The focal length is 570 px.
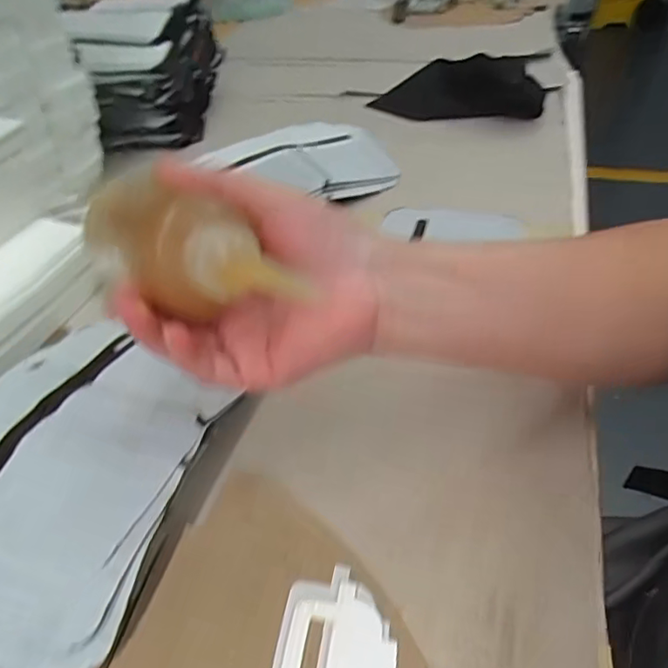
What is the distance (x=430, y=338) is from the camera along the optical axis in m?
0.28

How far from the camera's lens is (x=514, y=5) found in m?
1.06

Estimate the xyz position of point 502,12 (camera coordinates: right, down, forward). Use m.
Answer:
(0.310, -0.589, 1.044)

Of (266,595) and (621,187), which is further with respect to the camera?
(621,187)

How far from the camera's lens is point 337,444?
0.33 m

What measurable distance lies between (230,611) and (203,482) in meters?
0.07

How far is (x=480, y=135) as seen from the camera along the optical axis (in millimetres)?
703

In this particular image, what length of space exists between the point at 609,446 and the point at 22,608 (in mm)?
471

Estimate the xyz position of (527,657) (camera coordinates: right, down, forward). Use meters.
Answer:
(0.086, 0.144, 0.253)

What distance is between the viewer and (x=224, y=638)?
10.98 inches

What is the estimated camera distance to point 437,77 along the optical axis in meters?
0.72

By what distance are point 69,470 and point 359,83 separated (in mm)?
782

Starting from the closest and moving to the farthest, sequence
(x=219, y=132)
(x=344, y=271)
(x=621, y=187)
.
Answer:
(x=344, y=271), (x=219, y=132), (x=621, y=187)

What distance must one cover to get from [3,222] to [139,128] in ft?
0.86

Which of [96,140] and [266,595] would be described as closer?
[266,595]

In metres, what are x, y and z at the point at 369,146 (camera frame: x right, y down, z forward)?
(0.041, -0.217, 0.656)

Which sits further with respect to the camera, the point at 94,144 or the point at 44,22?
the point at 94,144

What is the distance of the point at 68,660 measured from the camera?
0.26 metres

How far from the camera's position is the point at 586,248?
302 millimetres

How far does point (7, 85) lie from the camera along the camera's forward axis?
0.49m

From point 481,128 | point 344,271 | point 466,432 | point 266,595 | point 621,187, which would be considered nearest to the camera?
point 344,271

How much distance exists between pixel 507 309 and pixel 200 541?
0.656 feet

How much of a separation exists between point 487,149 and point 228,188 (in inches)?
20.58
